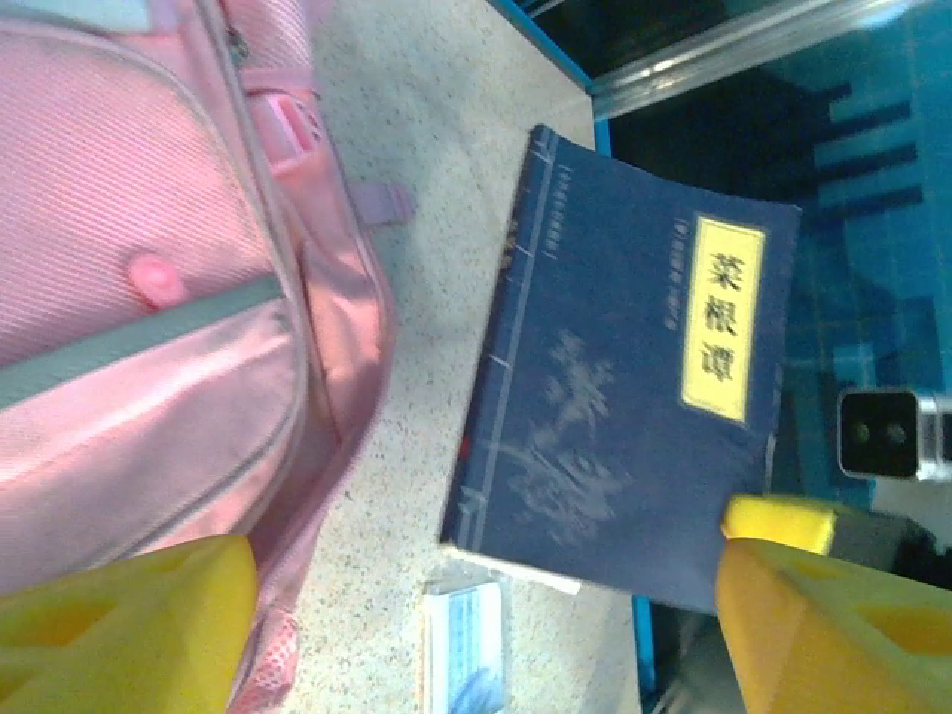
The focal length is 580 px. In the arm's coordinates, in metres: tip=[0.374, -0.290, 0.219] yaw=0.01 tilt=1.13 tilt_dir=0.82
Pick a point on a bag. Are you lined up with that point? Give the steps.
Bag: pixel (197, 320)
Where the gripper would land if lowered vertically: (137, 535)
Offset right in the picture ≈ 0.010 m
Offset up in the picture ≈ 0.065 m
Picture right, in the arm's axes = (cos(yaw), sin(yaw)) = (cos(0.01), sin(0.01)) = (1.000, 0.010)
Picture up, in the arm's axes = (-sin(yaw), cos(yaw)) = (-0.010, 1.000)
Move = offset right × picture right + offset up × picture up = 0.010 × (1.000, 0.010) + 0.065 × (-0.010, 1.000) = (0.009, 0.065) m
Target = tip + move = (0.374, -0.290) + (0.009, 0.065) = (0.383, -0.225) m
Length of the move = √(0.009² + 0.065²) = 0.066 m
Lined up (within 0.02 m)? 0.066 ≥ 0.02, so no
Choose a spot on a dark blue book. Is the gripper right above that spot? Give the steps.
Dark blue book: pixel (626, 402)
Where the gripper would land if lowered vertically: (137, 535)
Offset right in the picture ≈ 0.137 m
Offset up in the picture ≈ 0.048 m
Picture right, in the arm's axes = (cos(yaw), sin(yaw)) = (cos(0.01), sin(0.01)) = (1.000, 0.010)
Picture up, in the arm's axes = (-sin(yaw), cos(yaw)) = (-0.010, 1.000)
Move = offset right × picture right + offset up × picture up = 0.137 × (1.000, 0.010) + 0.048 × (-0.010, 1.000) = (0.137, 0.049) m
Target = tip + move = (0.374, -0.290) + (0.137, 0.049) = (0.511, -0.241) m
Length of the move = √(0.137² + 0.049²) = 0.145 m
Lined up (within 0.02 m)? 0.145 ≥ 0.02, so no
